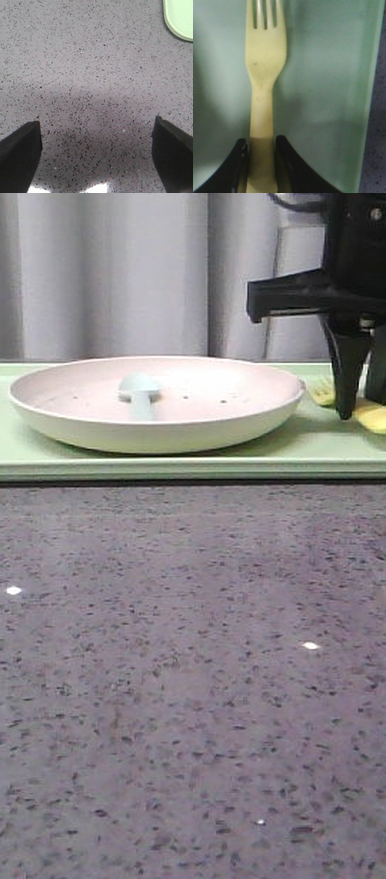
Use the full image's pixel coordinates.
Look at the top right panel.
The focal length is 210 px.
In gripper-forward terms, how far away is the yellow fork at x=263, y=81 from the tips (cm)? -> 1.7 centimetres
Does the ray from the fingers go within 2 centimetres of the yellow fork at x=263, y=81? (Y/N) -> N
